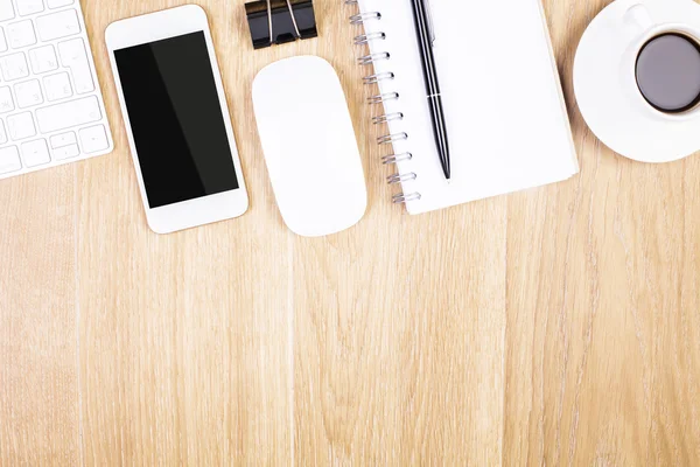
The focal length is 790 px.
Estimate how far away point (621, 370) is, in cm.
52.8
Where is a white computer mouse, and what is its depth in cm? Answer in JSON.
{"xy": [309, 145], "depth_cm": 49.9}
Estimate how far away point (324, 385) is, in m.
0.523
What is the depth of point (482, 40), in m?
0.502
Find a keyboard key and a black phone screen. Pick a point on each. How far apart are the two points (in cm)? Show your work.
Keyboard key: at (68, 114), depth ≈ 51.1 cm
Black phone screen: at (175, 118), depth ≈ 50.8 cm
Gap in the image plane ≈ 7.0 cm
Depth gap = 51.1 − 50.8 = 0.3 cm
Distance = √(gap in the image plane² + depth gap²) = √(7.0² + 0.3²) = 7.0 cm
